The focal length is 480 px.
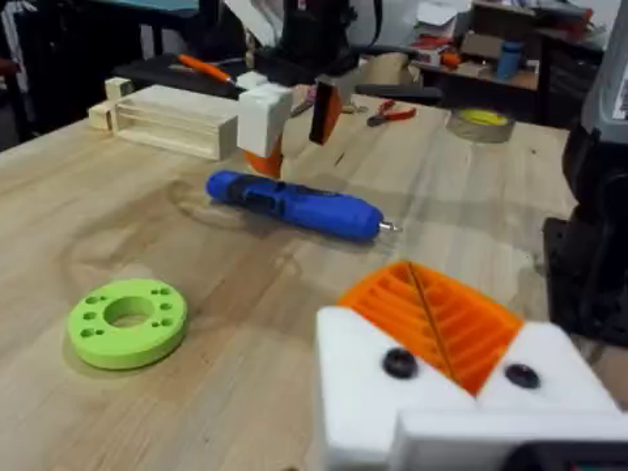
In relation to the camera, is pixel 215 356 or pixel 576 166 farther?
pixel 576 166

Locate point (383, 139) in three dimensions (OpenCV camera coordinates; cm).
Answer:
(11.4, -15.7, 78.5)

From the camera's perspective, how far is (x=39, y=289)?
41.2 cm

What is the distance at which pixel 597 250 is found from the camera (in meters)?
0.42

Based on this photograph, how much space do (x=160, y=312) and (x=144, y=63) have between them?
623mm

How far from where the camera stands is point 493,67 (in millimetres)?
2334

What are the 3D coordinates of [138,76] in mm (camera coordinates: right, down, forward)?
(-293, -264, 783)

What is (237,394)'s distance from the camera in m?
0.34

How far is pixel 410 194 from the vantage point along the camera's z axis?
0.62 m

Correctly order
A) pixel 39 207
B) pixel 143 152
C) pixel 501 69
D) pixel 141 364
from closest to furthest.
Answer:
pixel 141 364 < pixel 39 207 < pixel 143 152 < pixel 501 69

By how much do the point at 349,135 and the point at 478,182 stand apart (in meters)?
0.22

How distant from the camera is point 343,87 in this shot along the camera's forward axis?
0.51m

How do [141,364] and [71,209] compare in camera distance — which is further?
[71,209]

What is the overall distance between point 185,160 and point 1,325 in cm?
34.7

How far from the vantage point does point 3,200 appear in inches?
20.98

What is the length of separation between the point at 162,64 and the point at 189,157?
0.908ft

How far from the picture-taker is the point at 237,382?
345mm

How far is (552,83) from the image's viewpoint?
1.38 m

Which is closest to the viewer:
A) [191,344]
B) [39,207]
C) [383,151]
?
[191,344]

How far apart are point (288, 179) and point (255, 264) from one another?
0.20 m

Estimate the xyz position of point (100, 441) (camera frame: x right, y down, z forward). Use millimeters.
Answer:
(-136, 131, 297)

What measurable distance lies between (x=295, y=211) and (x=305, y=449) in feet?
0.86

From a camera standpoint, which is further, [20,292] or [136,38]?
[136,38]
